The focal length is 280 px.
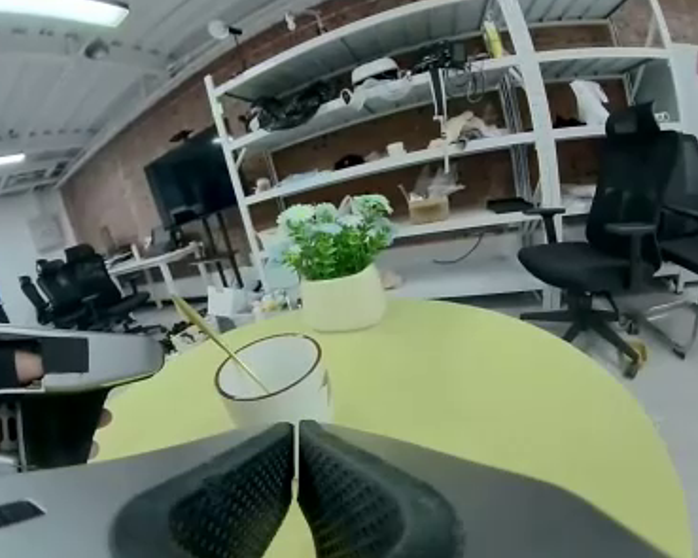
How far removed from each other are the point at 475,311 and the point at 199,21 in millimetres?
3620

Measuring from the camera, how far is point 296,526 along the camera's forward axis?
169mm

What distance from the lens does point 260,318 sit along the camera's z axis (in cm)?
208.8

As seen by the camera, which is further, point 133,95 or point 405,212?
point 133,95

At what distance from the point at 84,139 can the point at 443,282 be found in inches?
214.11

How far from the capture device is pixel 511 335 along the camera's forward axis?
352 mm

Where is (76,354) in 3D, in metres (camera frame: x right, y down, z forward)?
(-0.136, 0.039, 0.103)

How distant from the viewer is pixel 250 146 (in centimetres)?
209.3

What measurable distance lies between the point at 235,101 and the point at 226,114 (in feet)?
0.549

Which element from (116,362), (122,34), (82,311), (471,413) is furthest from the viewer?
(82,311)

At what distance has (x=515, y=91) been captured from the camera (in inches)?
74.82

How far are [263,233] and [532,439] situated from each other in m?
2.239

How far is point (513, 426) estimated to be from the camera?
8.96 inches

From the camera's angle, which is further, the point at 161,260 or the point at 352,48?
the point at 161,260

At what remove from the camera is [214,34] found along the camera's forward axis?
165.1cm

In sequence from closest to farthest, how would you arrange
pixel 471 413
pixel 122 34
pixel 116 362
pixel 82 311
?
pixel 116 362, pixel 471 413, pixel 122 34, pixel 82 311

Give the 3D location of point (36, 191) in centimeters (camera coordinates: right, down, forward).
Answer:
(-597.2, -177.6, 347.1)

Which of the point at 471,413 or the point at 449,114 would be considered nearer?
the point at 471,413

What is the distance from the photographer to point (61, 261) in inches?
103.88

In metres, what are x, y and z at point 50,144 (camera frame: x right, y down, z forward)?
(-4.340, -2.084, 2.633)

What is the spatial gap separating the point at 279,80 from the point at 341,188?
1.064 meters

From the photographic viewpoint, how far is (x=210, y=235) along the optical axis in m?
2.792

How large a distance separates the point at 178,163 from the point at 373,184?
1.927 metres
